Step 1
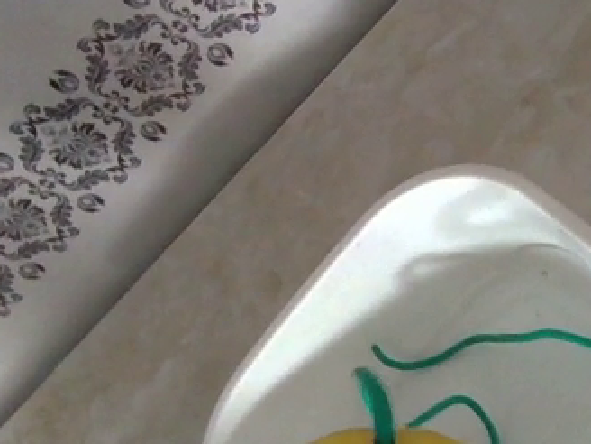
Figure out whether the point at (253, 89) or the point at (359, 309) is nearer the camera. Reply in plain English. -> Measured from the camera, the closer of the point at (359, 309) and the point at (253, 89) is the point at (359, 309).
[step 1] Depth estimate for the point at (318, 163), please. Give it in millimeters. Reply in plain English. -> From the lens, the point at (318, 163) is about 374 millimeters away.
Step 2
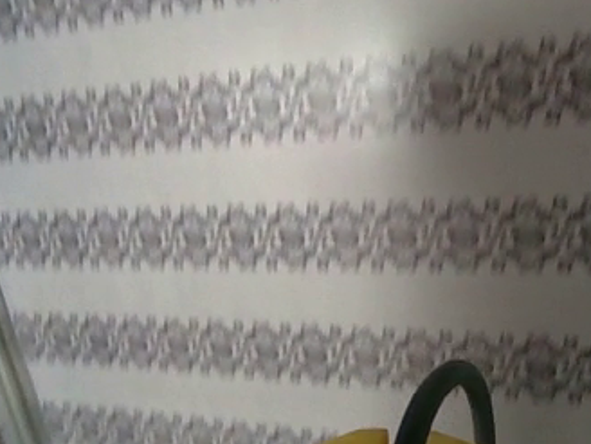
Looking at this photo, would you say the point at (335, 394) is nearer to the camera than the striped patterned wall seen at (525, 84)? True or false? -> false
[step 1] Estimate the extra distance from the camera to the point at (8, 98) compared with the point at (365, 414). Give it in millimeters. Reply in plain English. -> The extra depth of the point at (8, 98) over the point at (365, 414) is 91 millimeters.
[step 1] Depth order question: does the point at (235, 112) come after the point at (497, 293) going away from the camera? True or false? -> true
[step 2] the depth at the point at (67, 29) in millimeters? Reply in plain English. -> The point at (67, 29) appears at a camera distance of 765 millimeters.
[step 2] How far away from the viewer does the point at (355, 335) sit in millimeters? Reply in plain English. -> Relative to the camera, the point at (355, 335) sits at a depth of 733 millimeters.
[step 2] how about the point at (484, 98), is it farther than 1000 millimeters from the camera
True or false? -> false
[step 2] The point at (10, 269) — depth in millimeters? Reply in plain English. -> The point at (10, 269) lies at roughly 938 millimeters from the camera.
